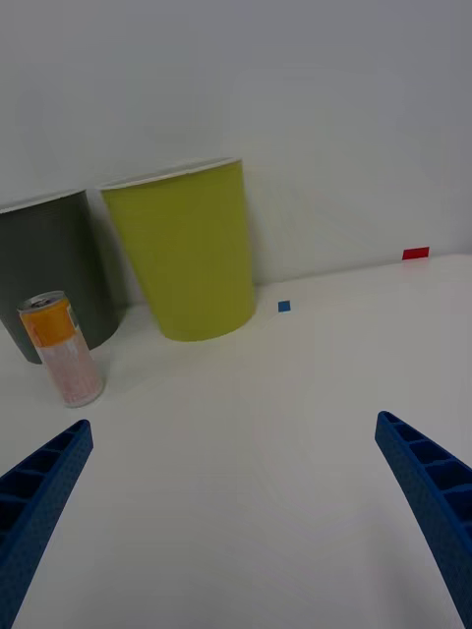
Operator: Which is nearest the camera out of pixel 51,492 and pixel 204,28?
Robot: Pixel 51,492.
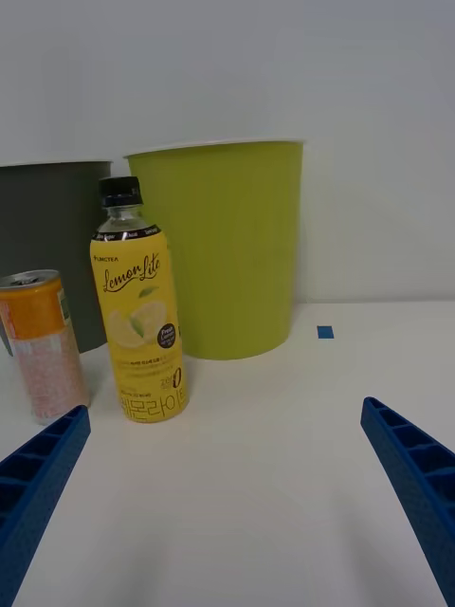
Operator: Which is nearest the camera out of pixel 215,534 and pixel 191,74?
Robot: Pixel 215,534.
